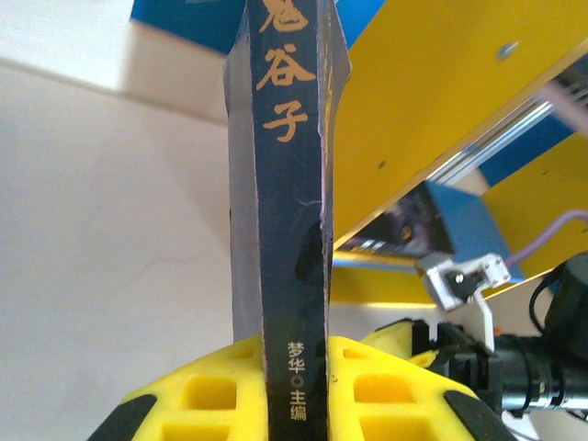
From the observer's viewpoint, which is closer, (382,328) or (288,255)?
(288,255)

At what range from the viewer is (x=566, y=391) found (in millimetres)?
275

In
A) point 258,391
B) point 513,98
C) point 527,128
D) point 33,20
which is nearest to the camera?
point 258,391

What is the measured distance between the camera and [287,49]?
6.2 centimetres

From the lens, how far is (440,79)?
1.002 feet

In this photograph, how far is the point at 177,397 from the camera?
0.209 feet

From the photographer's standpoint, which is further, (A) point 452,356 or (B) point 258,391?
(A) point 452,356

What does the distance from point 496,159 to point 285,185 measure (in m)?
0.965

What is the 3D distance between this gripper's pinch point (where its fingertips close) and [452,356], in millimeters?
212

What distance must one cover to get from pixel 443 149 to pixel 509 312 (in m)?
0.679

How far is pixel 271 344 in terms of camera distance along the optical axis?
2.73 inches

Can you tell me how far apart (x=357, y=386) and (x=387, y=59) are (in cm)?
36.2

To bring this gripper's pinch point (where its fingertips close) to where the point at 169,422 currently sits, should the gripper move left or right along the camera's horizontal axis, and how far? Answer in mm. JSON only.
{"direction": "left", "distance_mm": 22}

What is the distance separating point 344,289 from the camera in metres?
0.601

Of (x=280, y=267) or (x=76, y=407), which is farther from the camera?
(x=76, y=407)

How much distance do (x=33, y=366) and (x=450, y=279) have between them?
386 millimetres

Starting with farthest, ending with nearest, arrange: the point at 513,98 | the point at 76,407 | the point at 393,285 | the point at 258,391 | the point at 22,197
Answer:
the point at 393,285 → the point at 22,197 → the point at 76,407 → the point at 513,98 → the point at 258,391

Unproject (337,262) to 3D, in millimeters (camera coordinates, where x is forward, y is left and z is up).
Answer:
(432, -51, -50)

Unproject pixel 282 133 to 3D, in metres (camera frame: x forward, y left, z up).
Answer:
(0.064, 0.002, 0.015)

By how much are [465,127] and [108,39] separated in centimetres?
49.5

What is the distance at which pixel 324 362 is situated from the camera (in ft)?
0.225

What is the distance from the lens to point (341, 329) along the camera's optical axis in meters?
0.563

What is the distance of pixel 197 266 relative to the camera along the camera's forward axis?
0.489 metres

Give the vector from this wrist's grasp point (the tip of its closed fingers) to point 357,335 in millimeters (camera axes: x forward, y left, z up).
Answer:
(480, -99, -149)

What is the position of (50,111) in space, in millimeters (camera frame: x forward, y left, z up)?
(496, 340, 150)

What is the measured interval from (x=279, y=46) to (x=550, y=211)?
770 millimetres

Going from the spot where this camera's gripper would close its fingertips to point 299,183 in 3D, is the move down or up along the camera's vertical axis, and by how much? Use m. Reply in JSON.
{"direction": "up", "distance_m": 0.041}
